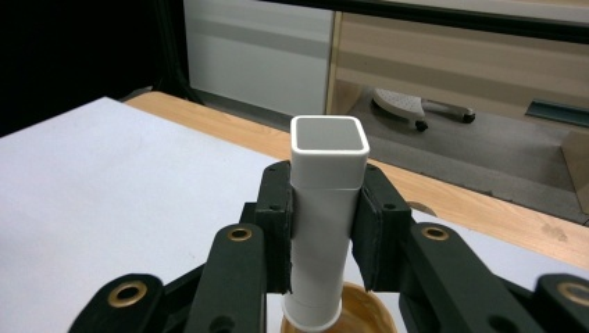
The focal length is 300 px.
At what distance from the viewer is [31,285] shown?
25.5 centimetres

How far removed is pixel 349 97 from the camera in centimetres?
174.0

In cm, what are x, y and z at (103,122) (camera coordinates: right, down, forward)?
(-30.0, -6.9, 47.3)

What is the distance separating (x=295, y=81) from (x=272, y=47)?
0.618 feet

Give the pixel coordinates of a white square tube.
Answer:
(327, 208)

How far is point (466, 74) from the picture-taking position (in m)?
1.149

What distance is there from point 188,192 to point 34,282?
15.4 cm

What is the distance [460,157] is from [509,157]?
0.842 feet

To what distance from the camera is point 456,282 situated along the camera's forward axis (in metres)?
0.053

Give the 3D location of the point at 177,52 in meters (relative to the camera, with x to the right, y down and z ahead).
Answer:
(-0.553, -0.541, 1.424)

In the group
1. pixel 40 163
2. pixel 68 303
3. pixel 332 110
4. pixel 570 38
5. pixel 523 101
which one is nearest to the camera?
pixel 68 303

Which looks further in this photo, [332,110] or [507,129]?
[507,129]

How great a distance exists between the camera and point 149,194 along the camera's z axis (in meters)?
0.347

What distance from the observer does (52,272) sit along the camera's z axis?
26.5 centimetres

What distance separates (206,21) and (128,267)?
1553mm

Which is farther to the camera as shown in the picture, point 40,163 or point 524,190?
point 524,190

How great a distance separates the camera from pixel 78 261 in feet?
0.899

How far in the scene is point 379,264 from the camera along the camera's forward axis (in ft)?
0.254
